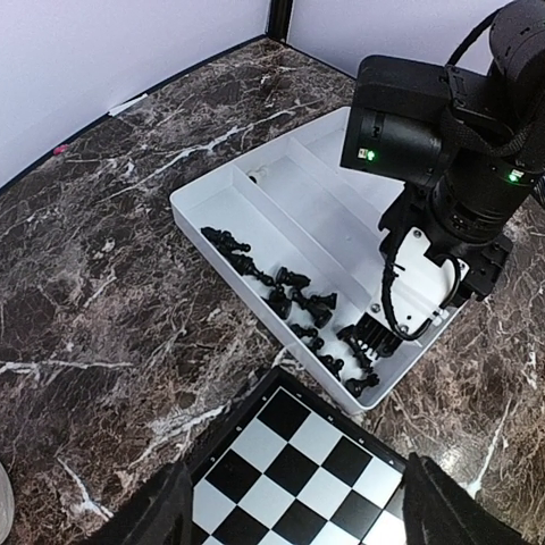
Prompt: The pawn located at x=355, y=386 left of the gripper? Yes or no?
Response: no

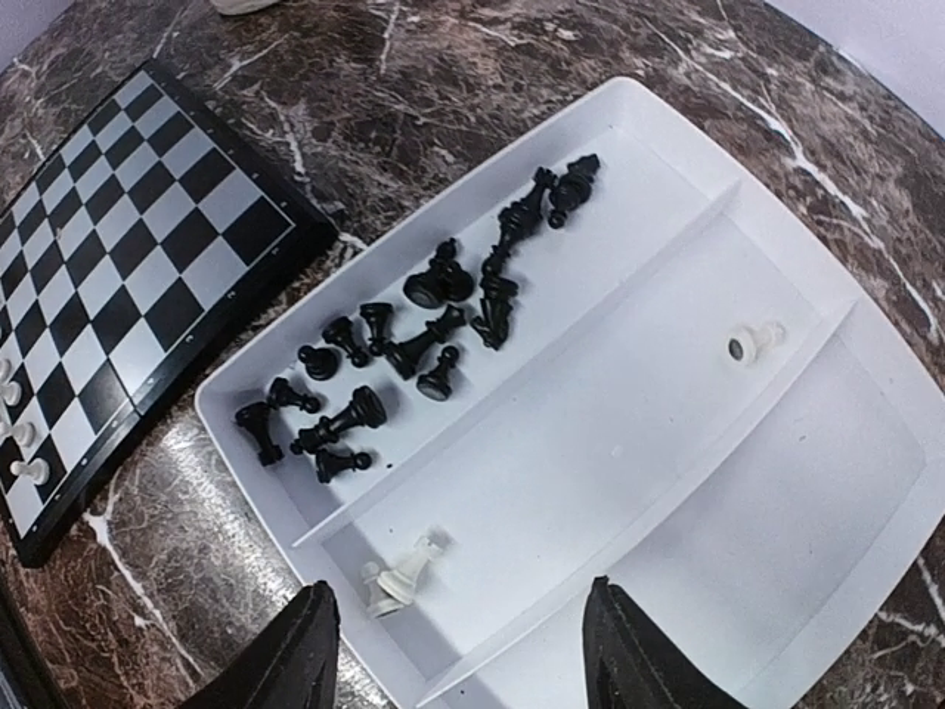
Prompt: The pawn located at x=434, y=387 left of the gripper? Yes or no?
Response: yes

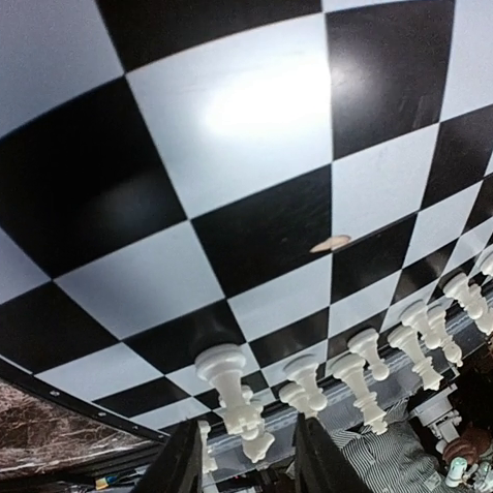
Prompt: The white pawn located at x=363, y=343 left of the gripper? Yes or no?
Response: no

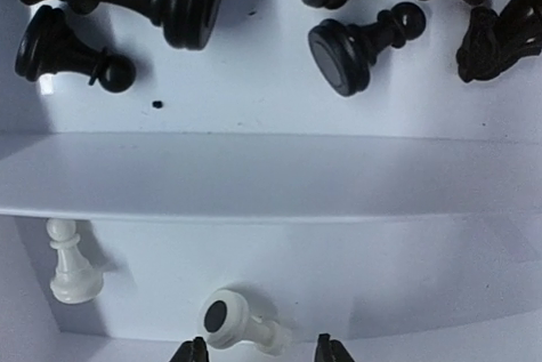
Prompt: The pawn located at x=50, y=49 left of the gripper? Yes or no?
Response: yes

